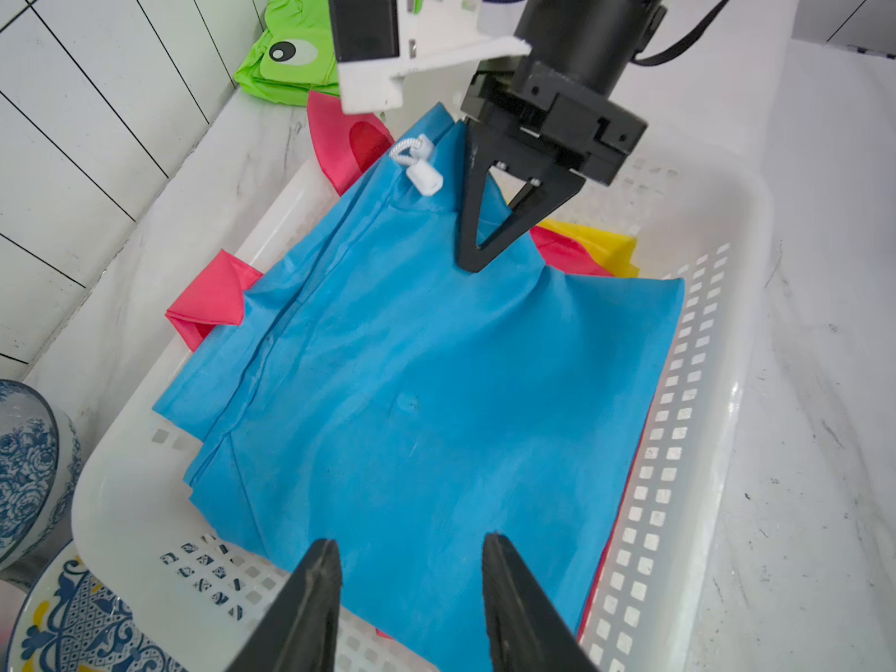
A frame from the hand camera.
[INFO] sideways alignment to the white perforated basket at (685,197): Right: 20.1cm
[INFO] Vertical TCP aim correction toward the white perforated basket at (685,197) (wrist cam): Up
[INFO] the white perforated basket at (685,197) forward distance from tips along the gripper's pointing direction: 21.1cm
